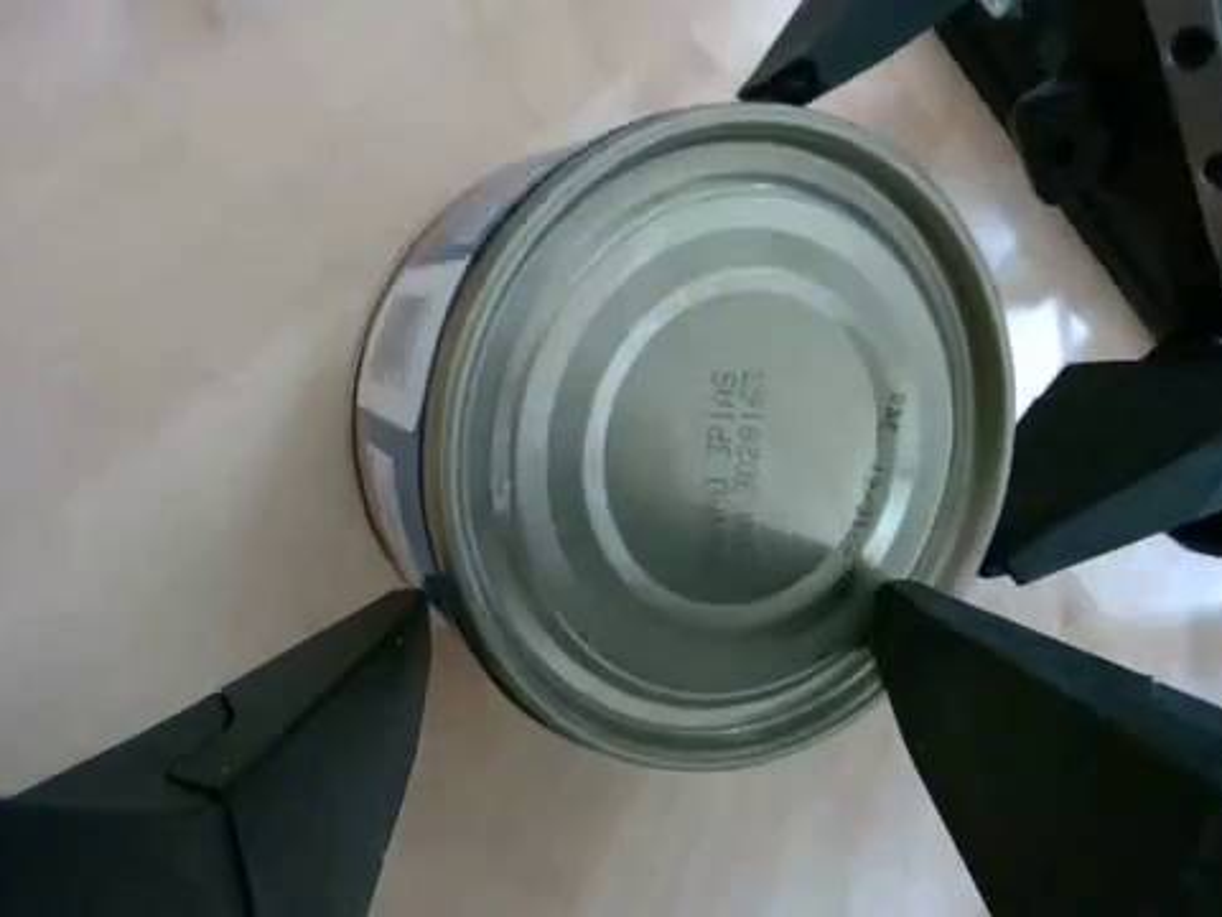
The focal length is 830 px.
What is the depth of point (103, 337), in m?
0.116
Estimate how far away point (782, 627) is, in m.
0.108
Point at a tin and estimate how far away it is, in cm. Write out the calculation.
Position in the image: (683, 419)
Opposite edges: (461, 628), (946, 205)
Size in pixels = sqrt((946 - 461)^2 + (628 - 205)^2) = 644 px
True size ≈ 8.2 cm
Depth = focal length * true size / size in pixels = 830 * 8.2 / 644 = 10.6 cm
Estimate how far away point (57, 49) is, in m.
0.126
